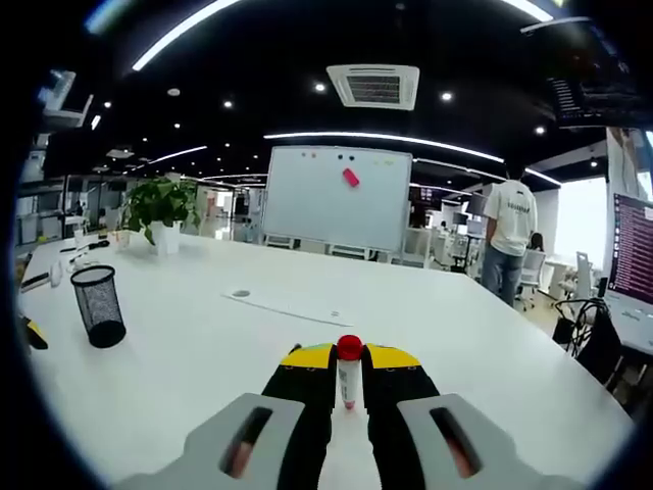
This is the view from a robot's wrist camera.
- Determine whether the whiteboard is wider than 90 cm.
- no
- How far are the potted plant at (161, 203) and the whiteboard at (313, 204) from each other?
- The distance is about 88.6 cm.
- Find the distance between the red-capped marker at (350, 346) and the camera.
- It's about 10.7 cm away.
